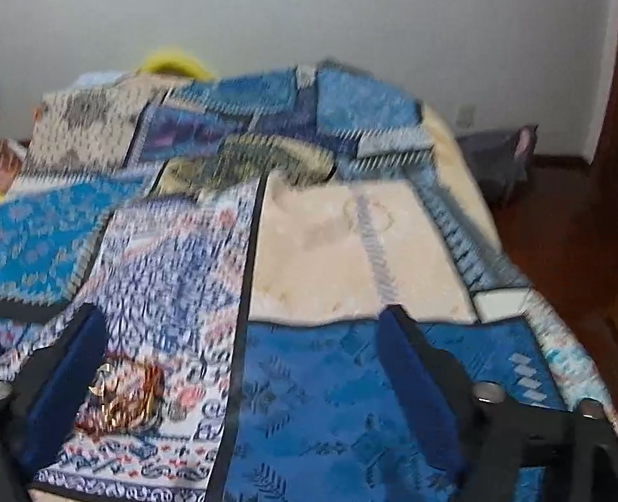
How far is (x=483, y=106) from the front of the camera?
161.3 cm

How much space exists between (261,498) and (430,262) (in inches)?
9.25

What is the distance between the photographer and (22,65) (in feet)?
4.077

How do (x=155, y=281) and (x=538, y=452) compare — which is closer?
(x=538, y=452)

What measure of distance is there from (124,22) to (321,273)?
145.6 cm

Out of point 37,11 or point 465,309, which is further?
point 37,11

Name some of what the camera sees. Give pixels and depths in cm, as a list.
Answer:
- bed (354, 233): 36.8 cm

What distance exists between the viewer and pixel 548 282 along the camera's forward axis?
1234 millimetres

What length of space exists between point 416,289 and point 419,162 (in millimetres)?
339

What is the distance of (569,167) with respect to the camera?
1.867 m

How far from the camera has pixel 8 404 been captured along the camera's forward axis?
0.062m

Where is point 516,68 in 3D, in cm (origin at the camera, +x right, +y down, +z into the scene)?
(98.1, -77.2, 149.6)

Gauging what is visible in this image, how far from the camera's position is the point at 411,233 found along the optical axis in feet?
1.193

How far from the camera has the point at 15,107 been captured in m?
1.355

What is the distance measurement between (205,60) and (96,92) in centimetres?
85.1

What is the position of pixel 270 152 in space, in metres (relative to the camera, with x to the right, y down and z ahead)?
(-0.052, -0.138, 0.552)

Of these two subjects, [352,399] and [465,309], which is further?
[465,309]

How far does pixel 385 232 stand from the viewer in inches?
14.38
